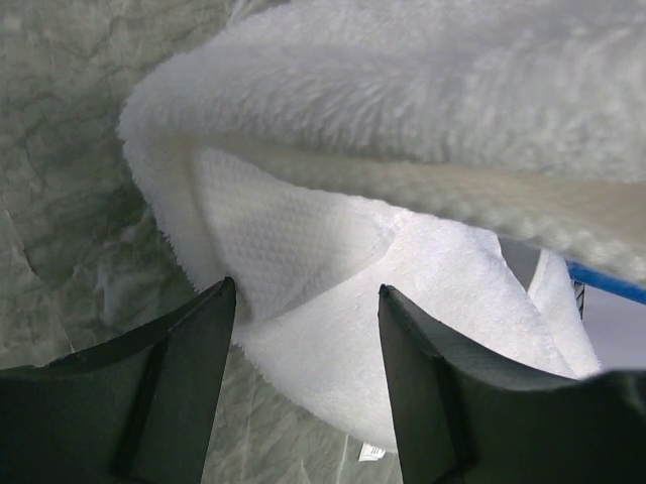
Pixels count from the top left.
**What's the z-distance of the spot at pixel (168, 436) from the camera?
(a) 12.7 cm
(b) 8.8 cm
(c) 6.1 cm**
b

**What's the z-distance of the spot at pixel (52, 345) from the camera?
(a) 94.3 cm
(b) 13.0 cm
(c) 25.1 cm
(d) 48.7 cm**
b

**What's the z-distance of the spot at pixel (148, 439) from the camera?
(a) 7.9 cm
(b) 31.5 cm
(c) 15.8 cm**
a

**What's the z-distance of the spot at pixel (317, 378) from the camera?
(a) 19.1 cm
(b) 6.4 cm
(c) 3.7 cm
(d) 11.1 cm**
a

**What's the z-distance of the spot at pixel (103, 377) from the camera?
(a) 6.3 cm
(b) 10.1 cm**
a

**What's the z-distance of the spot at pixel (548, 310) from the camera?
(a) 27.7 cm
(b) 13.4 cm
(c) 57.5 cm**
a

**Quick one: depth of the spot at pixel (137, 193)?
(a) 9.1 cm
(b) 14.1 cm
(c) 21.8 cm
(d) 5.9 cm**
b

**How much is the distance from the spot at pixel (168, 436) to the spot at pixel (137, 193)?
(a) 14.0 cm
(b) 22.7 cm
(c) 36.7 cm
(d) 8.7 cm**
d

